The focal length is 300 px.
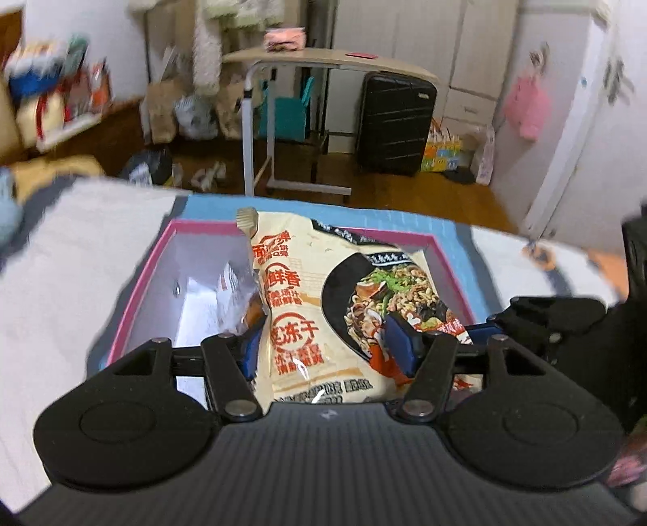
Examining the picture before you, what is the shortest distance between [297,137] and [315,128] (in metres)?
0.23

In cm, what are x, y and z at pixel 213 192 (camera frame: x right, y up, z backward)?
(-51.1, 26.1, -127.7)

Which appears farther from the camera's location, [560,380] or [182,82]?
[182,82]

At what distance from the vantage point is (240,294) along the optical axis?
0.965ft

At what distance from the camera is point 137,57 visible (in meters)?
1.11

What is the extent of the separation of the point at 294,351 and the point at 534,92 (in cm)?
154.7

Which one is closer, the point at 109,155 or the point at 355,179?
the point at 109,155

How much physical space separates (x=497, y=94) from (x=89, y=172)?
2.01 meters

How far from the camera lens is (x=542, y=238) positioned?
128.1 centimetres

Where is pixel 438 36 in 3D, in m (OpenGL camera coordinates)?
(0.595, 1.138, -1.228)

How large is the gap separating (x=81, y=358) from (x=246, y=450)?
373 millimetres

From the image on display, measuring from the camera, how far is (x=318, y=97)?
4.965 feet

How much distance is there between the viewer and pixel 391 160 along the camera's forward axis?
152.0 centimetres

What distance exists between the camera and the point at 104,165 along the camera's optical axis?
0.79m

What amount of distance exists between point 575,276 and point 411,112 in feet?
3.78

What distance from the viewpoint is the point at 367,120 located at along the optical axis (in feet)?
4.51

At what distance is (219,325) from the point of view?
305mm

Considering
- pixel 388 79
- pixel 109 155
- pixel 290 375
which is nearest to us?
pixel 290 375

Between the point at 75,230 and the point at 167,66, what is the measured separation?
1.31 metres

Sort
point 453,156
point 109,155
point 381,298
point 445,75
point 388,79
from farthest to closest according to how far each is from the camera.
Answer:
1. point 453,156
2. point 445,75
3. point 388,79
4. point 109,155
5. point 381,298

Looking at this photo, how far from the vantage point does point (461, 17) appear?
113.3cm

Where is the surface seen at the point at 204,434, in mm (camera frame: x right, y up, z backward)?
(-25, -37, -48)

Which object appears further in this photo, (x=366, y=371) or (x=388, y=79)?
(x=388, y=79)
